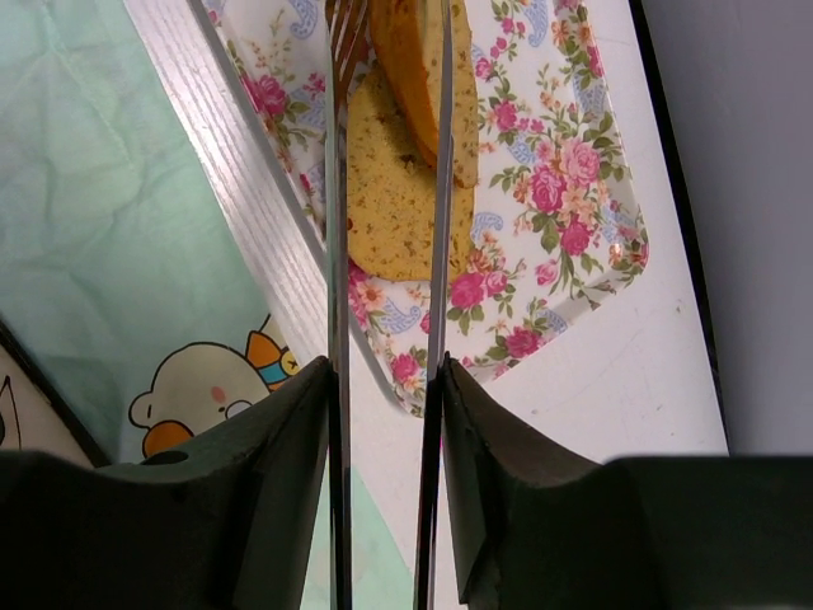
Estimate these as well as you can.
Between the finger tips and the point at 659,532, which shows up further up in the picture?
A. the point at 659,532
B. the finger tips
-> B
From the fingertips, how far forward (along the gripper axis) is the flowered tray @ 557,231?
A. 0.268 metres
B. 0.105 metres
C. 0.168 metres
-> C
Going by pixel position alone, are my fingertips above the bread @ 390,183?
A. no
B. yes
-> A
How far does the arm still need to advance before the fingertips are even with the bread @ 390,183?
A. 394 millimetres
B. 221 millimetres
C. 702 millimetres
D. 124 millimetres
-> D
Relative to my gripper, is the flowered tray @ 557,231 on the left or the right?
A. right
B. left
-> A
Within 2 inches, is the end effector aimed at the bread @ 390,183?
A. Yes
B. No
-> A
